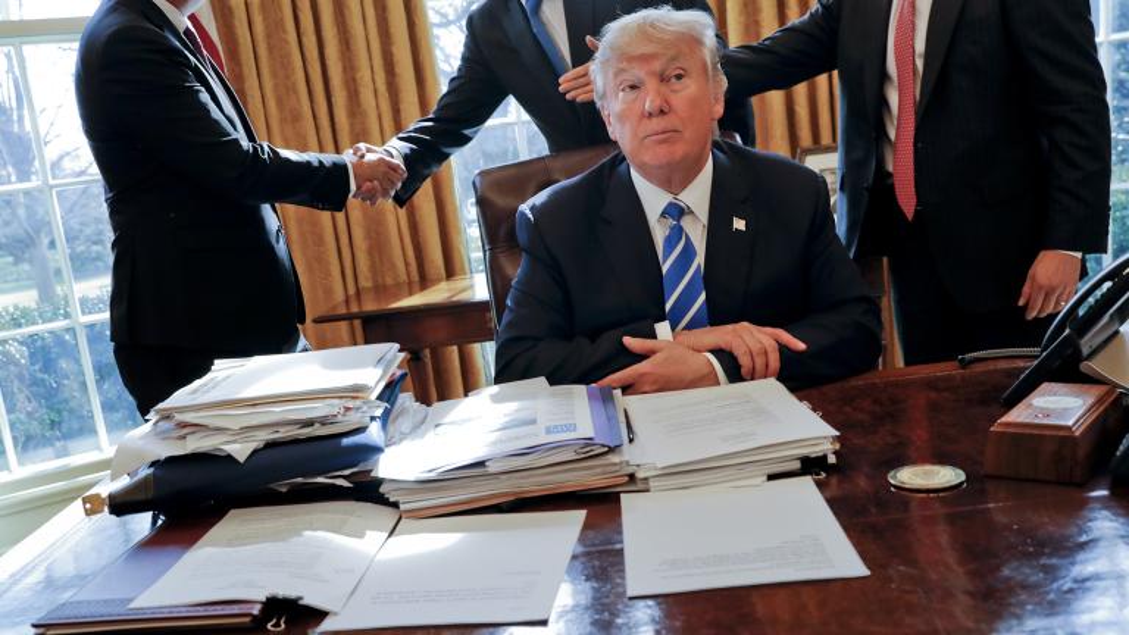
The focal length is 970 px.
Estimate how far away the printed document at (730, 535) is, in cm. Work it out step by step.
Edge pixels: (623, 550), (844, 531)
True span ≈ 22.7 cm
Apparent span = √((844 - 623)² + (550 - 531)²) = 222 px
Depth = focal length · true span / apparent span = 970 · 22.7 / 222 = 99.2 cm
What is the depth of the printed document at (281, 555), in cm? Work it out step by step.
Edge pixels: (131, 606), (398, 515)
True span ≈ 30.7 cm
Apparent span = √((398 - 131)² + (606 - 515)²) = 282 px
Depth = focal length · true span / apparent span = 970 · 30.7 / 282 = 105.6 cm
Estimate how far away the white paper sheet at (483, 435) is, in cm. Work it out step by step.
Edge pixels: (378, 457), (588, 398)
True span ≈ 28.3 cm
Apparent span = √((588 - 378)² + (457 - 398)²) = 218 px
Depth = focal length · true span / apparent span = 970 · 28.3 / 218 = 125.9 cm
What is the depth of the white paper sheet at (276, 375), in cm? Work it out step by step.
Edge pixels: (183, 387), (396, 368)
True span ≈ 30.0 cm
Apparent span = √((396 - 183)² + (387 - 368)²) = 214 px
Depth = focal length · true span / apparent span = 970 · 30.0 / 214 = 136.0 cm
